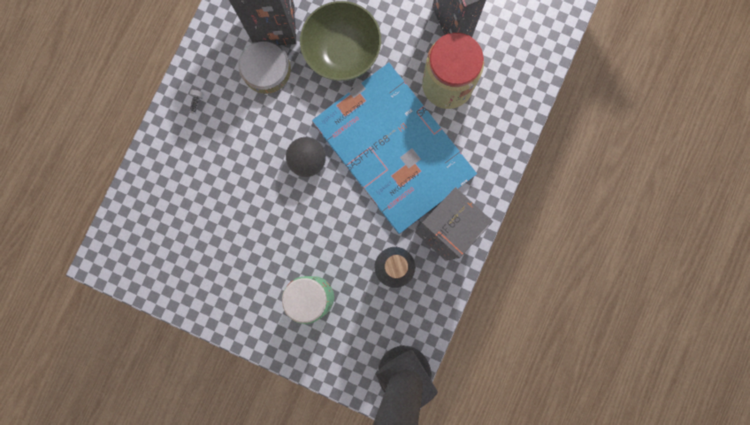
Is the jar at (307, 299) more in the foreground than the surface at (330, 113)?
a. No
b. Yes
b
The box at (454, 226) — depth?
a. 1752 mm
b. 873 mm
b
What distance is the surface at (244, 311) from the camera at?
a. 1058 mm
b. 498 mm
a
